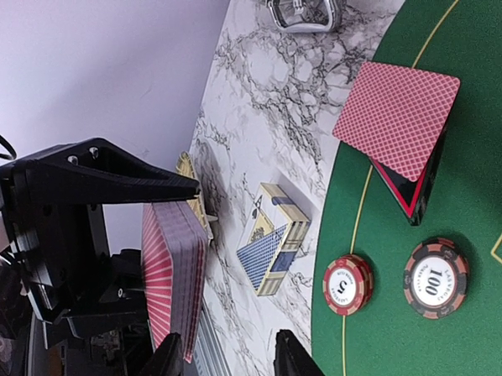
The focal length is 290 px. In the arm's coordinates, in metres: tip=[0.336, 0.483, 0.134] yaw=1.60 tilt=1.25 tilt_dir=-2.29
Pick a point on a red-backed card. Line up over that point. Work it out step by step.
Red-backed card: at (396, 109)
Going straight down, the gripper lands at: (407, 304)
Gap right in the picture ≈ 0.018 m, ignoring height (the point only appears left of the landing spot because of the viewpoint)
Gap up in the picture ≈ 0.116 m
Picture right, in the arm's axes = (cos(yaw), sin(yaw)) = (cos(1.60), sin(1.60)) = (-0.029, 1.000)
Picture up, in the arm's axes = (-sin(yaw), cos(yaw)) = (-1.000, -0.029)
Move = gap right × picture right + gap up × picture up = 0.018 × (-0.029, 1.000) + 0.116 × (-1.000, -0.029) = (-0.117, 0.015) m
Target = tip + move = (0.336, 0.483) + (-0.117, 0.015) = (0.219, 0.498) m
Length of the move = √((-0.117)² + 0.015²) = 0.118 m
Lined up to begin with (within 0.02 m)? 0.118 ≥ 0.02, so no
